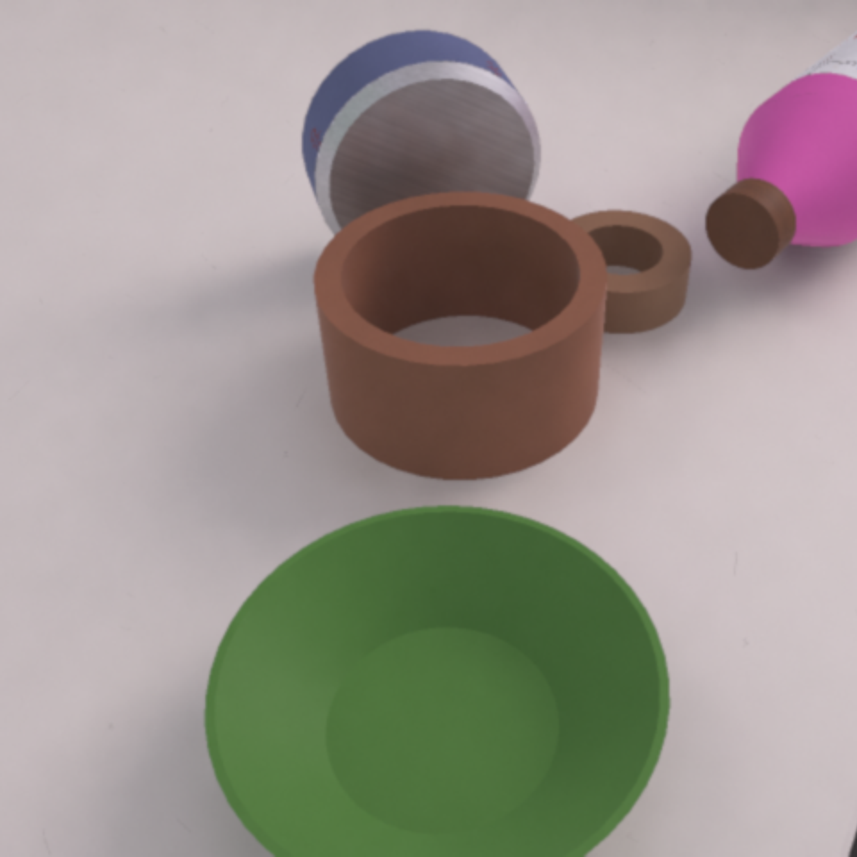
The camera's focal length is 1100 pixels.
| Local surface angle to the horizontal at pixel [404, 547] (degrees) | 43 |
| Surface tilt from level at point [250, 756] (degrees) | 42 |
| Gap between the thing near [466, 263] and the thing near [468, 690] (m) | 0.036 |
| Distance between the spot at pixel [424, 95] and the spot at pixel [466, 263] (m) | 0.059 |
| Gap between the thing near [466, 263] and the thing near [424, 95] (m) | 0.018 |
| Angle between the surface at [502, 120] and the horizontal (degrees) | 90 |
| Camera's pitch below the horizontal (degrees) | 44 |
